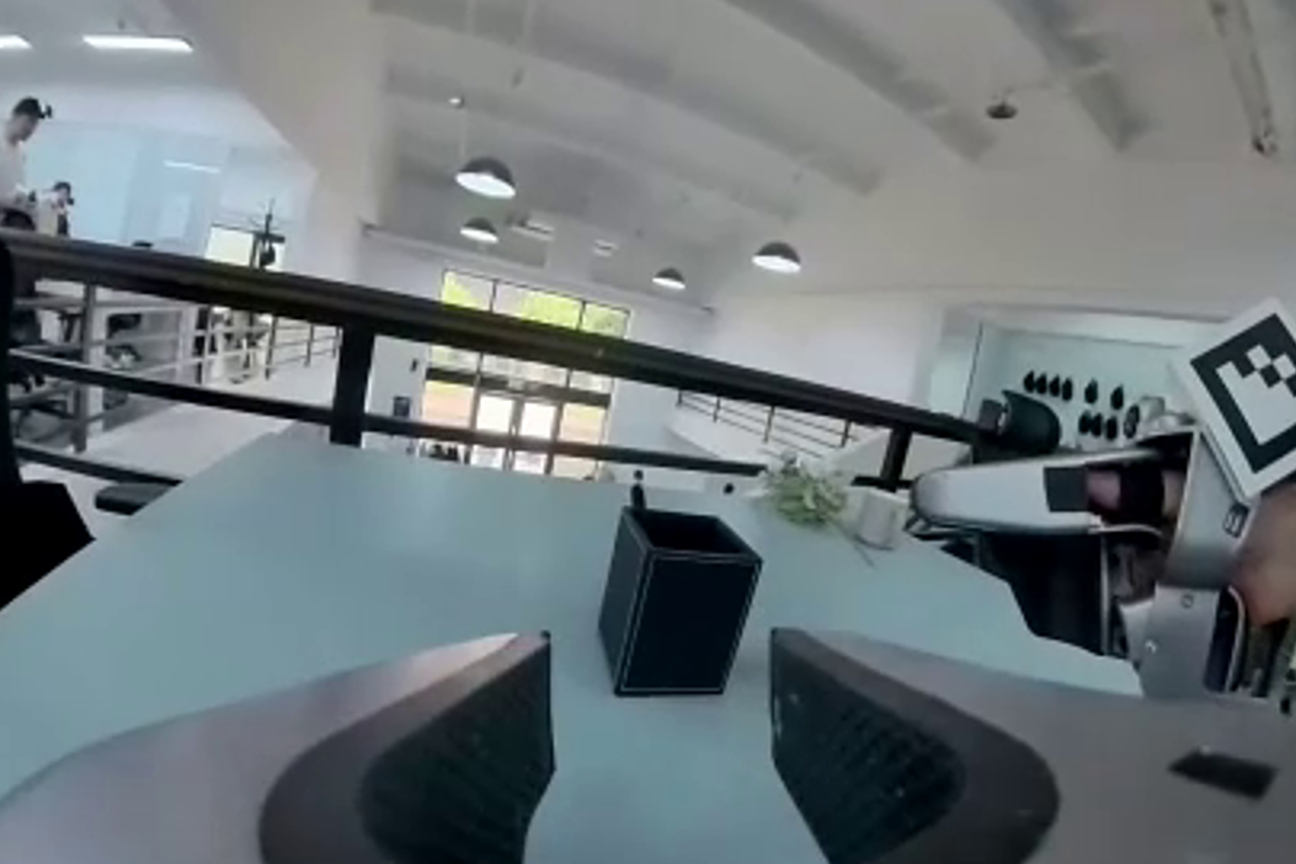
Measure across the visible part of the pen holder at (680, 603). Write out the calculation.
Real span ≈ 14.9 cm
Opposite edges: (655, 694), (696, 516)
Span in pixels = √((696 − 655)² + (694 − 516)²) = 183 px
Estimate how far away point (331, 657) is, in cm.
27.7
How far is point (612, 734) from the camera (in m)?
0.287
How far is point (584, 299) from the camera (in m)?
7.005
